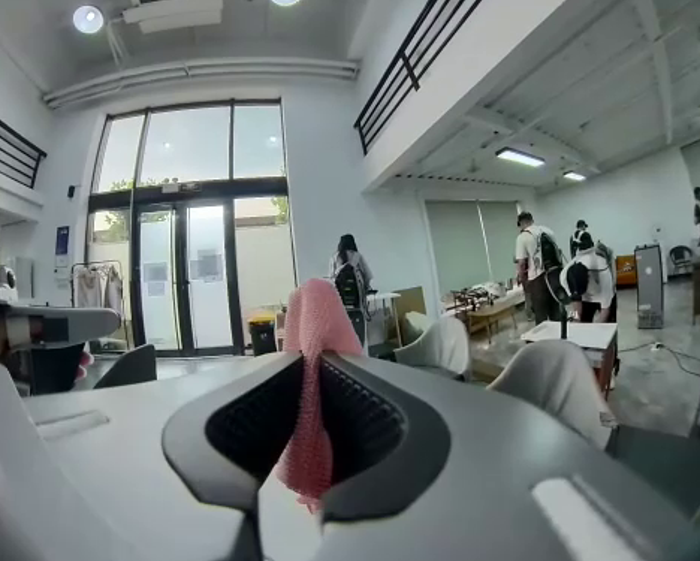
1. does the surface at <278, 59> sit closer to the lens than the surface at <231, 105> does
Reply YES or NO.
YES
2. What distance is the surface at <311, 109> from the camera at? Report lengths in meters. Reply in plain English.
The camera sees the surface at <311, 109> at a depth of 3.08 m.
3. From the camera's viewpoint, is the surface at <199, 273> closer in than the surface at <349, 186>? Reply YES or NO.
YES
